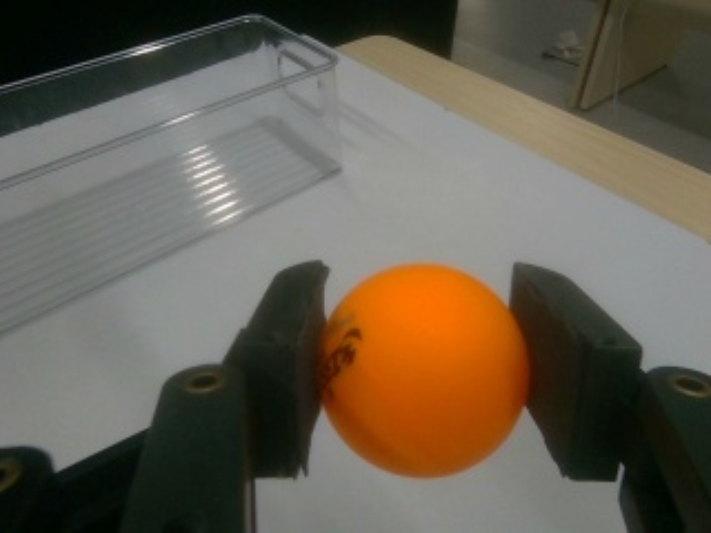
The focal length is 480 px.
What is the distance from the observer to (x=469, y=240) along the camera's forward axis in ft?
0.883

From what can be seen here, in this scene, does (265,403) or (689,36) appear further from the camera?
(689,36)

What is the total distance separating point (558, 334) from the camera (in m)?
0.075

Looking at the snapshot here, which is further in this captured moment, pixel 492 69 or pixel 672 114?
pixel 492 69

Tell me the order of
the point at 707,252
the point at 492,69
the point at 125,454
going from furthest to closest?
the point at 492,69 → the point at 707,252 → the point at 125,454

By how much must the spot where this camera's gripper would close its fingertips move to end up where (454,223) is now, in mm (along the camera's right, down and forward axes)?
(45, -32, 169)

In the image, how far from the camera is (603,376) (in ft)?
0.221

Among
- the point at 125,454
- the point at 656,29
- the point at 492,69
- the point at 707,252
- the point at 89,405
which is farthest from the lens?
the point at 492,69

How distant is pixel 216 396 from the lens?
0.211 feet

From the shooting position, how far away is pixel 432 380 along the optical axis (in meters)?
0.075

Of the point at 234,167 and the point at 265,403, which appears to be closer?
the point at 265,403

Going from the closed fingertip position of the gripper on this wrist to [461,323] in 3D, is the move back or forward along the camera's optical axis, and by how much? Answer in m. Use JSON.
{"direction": "back", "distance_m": 0.034}

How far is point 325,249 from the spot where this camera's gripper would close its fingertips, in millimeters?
161

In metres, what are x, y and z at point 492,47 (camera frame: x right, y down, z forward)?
(0.579, -0.924, 2.012)

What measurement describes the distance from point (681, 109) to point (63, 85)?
75.11 inches

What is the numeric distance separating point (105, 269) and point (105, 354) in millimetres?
56

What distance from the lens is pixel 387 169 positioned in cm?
31.9

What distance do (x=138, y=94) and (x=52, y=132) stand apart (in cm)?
5.4

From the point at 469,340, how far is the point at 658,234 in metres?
0.246

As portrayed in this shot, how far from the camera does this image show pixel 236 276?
0.848 ft

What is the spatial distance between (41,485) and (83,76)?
0.289 metres

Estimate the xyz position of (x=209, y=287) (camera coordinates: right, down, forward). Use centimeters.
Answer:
(-7.5, 1.1, 25.4)

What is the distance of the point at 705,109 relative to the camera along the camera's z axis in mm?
1606

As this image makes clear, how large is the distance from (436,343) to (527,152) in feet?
0.951

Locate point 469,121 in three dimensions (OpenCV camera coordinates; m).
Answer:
(0.086, -0.109, 0.358)

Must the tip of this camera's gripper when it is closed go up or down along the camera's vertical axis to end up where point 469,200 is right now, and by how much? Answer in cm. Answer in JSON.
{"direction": "up", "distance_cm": 4.7}

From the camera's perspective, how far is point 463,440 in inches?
2.99
